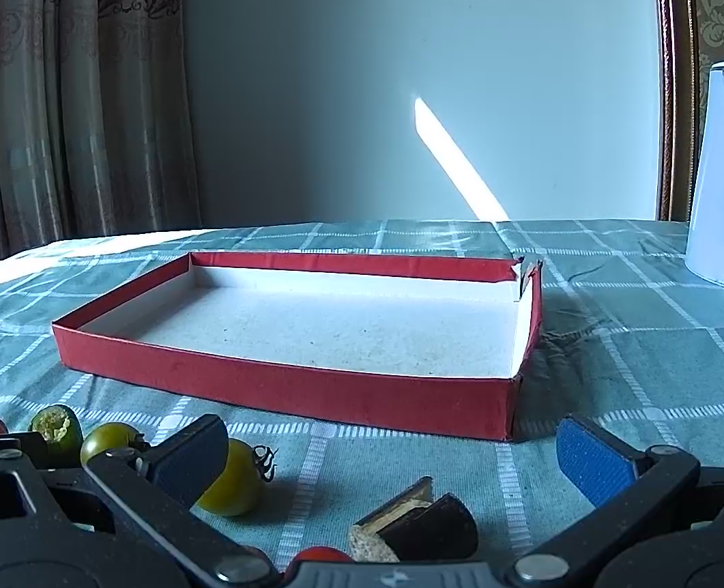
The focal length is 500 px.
So how far is the checked teal tablecloth at (706, 375) from the shallow red cardboard tray at (290, 382)? No need to be exact. -> ~26cm.
does the shallow red cardboard tray at (290, 382) sit further than 40cm away from the lens -> No.
Estimate depth: the spot at pixel (331, 14). No need to be exact. -> ~114cm.
distance from camera to the checked teal tablecloth at (706, 375)? No need to be exact. -> ~27cm.
Tell me which of the spot at pixel (54, 273) and the spot at pixel (499, 170) sits nearer to the lens. -> The spot at pixel (54, 273).
